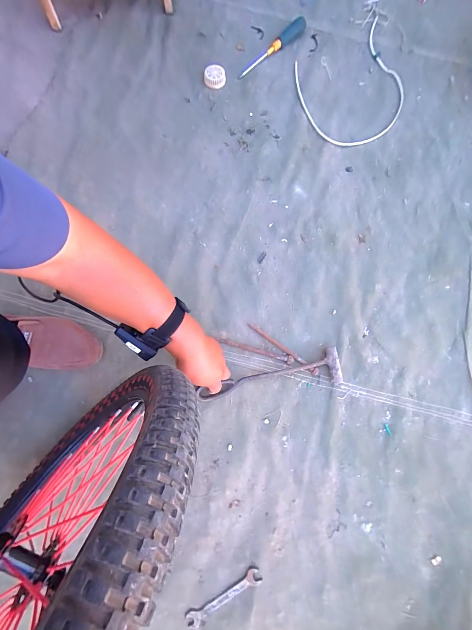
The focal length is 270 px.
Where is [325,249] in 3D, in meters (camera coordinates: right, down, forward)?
(0.203, -0.149, 0.616)

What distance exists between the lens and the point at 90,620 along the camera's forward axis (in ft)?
0.43

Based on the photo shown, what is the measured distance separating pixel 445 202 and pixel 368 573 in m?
0.78

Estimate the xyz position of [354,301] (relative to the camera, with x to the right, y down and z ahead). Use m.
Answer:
(0.260, -0.029, 0.594)

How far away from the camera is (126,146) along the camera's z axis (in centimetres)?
65.6

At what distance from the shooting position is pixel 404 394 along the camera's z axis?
1.842 ft

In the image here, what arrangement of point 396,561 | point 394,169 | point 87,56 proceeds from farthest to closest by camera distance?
point 87,56 → point 394,169 → point 396,561

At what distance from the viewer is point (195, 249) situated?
0.61 metres

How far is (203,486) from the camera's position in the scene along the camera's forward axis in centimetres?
52.8

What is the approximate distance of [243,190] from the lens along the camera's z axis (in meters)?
0.64

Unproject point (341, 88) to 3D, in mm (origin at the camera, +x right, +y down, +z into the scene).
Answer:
(266, -569, 678)

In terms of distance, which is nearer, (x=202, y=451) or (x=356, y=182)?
(x=202, y=451)

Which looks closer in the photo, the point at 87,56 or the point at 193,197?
the point at 193,197

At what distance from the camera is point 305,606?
0.49m

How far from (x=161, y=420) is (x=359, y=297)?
1.678ft

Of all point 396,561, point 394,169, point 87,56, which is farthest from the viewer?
point 87,56

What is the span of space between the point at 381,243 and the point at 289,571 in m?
0.69

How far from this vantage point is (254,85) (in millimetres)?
705

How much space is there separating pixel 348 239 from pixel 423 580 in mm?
690

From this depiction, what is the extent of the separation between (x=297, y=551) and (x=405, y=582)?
0.698ft

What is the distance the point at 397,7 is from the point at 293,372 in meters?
0.92

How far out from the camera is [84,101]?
68.8 centimetres

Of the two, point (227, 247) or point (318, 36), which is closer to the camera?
point (227, 247)
